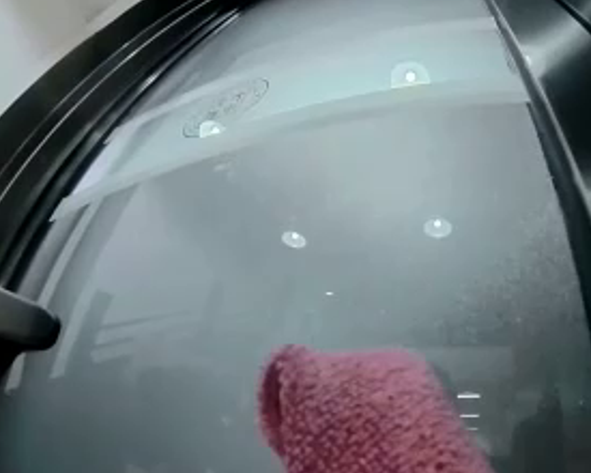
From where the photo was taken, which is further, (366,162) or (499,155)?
(366,162)

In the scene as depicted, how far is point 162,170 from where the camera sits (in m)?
0.404

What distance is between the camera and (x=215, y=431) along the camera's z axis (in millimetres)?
164

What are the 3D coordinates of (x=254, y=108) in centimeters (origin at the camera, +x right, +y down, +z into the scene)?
(-5.1, -14.9, 39.5)

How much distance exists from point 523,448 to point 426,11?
0.540m

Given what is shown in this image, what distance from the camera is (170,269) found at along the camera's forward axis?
27.0cm

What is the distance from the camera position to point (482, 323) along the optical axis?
0.127 m

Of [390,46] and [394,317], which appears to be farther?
[390,46]

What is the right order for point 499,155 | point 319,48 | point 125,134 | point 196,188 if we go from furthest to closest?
point 125,134 > point 319,48 > point 196,188 > point 499,155

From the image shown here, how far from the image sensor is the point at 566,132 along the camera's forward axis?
158 mm

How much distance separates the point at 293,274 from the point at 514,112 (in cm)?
20.3

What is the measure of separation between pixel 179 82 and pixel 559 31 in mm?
651

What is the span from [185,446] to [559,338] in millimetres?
208

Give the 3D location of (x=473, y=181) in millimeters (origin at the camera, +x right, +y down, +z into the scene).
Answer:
(107, -39, 183)

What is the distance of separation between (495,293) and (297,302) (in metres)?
0.109

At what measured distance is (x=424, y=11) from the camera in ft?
1.377

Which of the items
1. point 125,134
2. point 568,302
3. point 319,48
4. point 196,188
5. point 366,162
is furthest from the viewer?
point 125,134

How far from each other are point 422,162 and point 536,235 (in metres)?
0.096

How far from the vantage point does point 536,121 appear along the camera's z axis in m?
0.191

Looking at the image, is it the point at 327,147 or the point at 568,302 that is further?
the point at 327,147

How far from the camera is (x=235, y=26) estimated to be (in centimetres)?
86.5

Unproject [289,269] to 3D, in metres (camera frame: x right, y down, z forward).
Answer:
(-0.004, 0.020, 0.206)

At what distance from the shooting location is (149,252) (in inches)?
11.93
